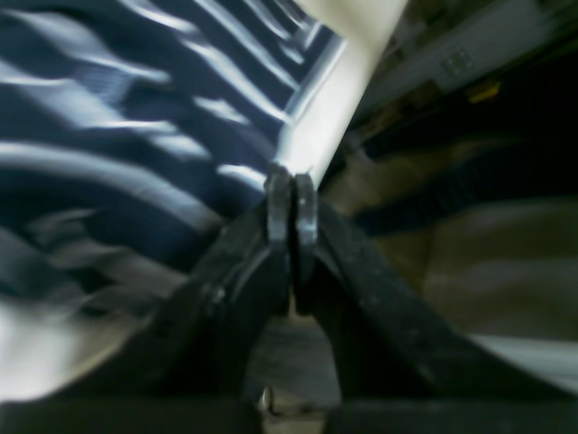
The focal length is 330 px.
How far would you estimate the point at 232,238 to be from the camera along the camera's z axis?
89mm

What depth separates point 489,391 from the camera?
0.154ft

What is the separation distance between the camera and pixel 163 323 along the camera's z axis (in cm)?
6.3

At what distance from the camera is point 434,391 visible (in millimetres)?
47

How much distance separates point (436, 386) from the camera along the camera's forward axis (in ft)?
0.156

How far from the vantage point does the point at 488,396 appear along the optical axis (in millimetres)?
46
